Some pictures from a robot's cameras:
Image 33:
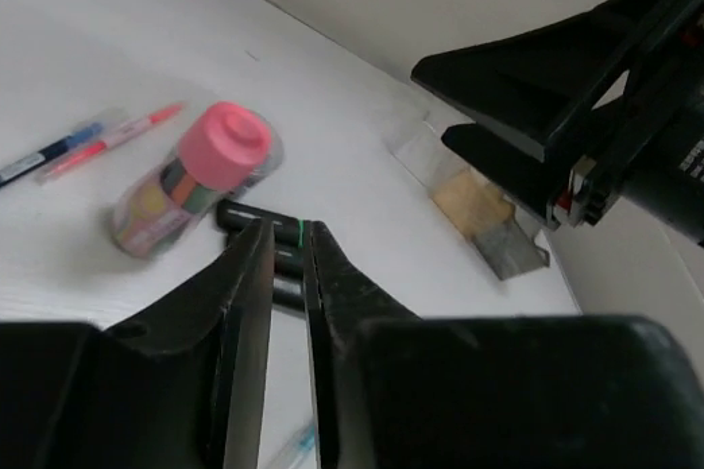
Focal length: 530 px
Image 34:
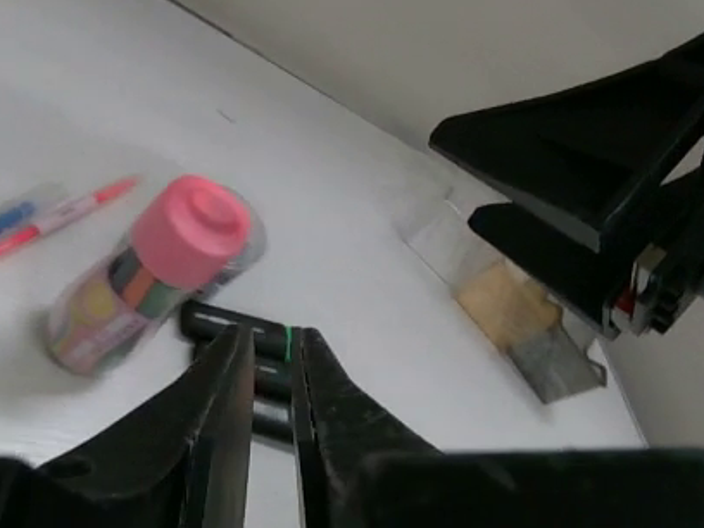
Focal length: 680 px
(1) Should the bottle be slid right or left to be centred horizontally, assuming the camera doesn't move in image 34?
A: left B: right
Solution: B
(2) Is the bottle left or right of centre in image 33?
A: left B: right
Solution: A
